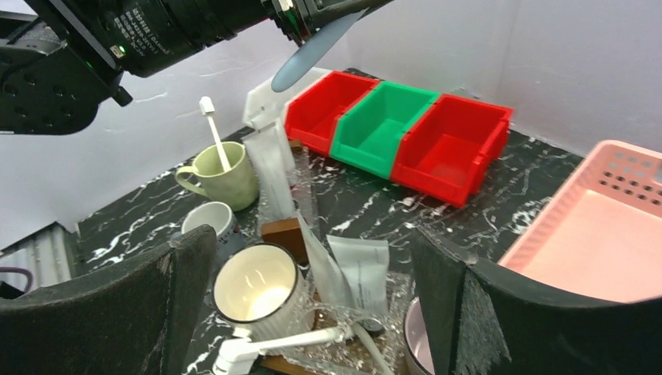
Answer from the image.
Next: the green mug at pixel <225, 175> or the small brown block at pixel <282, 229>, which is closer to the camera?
The small brown block is closest.
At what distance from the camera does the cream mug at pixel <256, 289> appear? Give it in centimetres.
About 34.8 centimetres.
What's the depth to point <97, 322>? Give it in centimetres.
Maybe 7.2 centimetres.
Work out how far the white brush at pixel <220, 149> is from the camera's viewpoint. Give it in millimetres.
Maybe 570 millimetres.
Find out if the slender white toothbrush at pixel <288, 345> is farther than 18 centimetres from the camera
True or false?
true
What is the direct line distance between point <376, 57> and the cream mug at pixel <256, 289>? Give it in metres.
The distance is about 0.651 metres.
